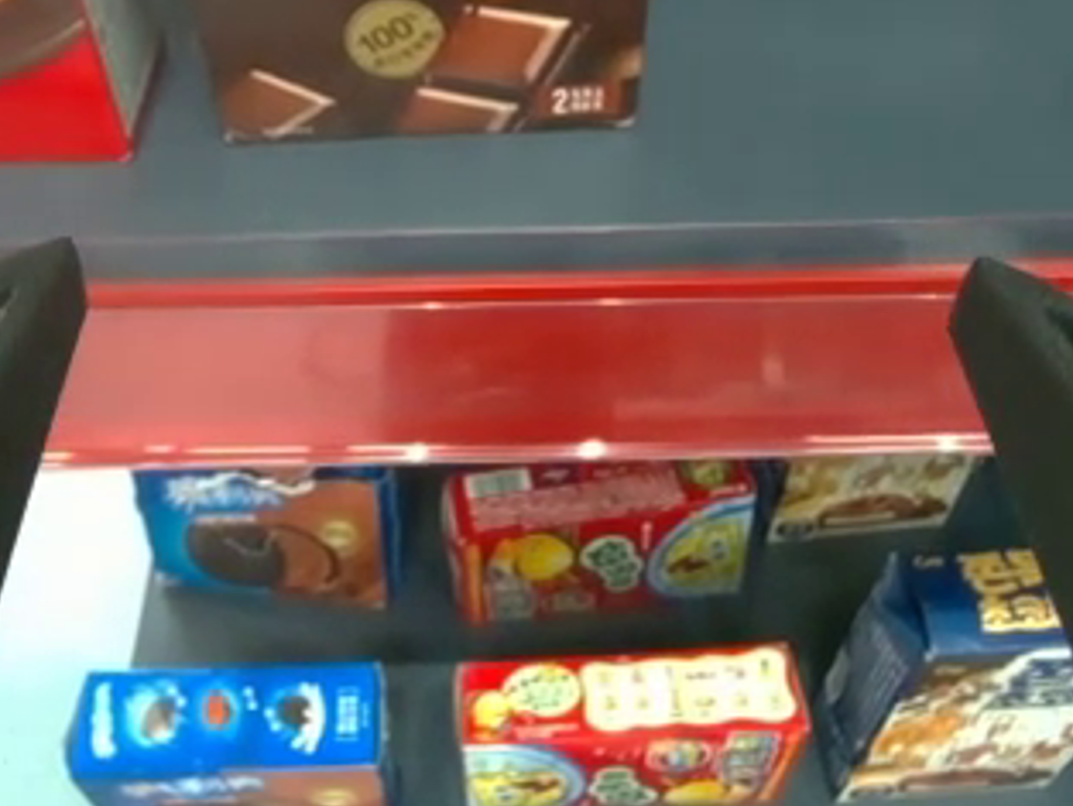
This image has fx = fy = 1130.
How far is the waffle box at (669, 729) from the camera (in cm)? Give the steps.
Physical size ≈ 13.7 cm
Opposite edges: (466, 743), (808, 721)
Apparent size = sqrt((808 - 466)^2 + (743 - 721)^2) = 343 px
Depth = focal length * physical size / apparent size = 1130 * 13.7 / 343 = 45.1 cm
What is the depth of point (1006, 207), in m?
0.211
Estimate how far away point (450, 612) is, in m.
0.551
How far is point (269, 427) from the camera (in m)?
0.216
